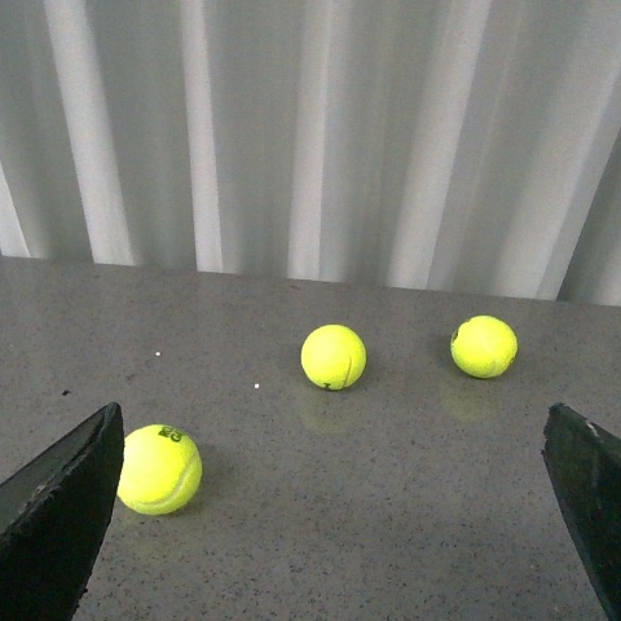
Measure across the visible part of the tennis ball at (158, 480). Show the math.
True size ~ 6.5 cm
Edge pixels: (154, 514), (167, 426)
Size in pixels = sqrt((167 - 154)**2 + (514 - 426)**2) = 89 px
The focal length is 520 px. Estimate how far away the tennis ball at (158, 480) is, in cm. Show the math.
Distance = focal length * true size / size in pixels = 520 * 6.5 / 89 = 38.0 cm
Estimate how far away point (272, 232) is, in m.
0.748
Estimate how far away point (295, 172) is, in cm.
68.2
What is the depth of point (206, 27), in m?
0.579
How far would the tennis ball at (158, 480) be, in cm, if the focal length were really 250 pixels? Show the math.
Distance = focal length * true size / size in pixels = 250 * 6.5 / 89 = 18.3 cm
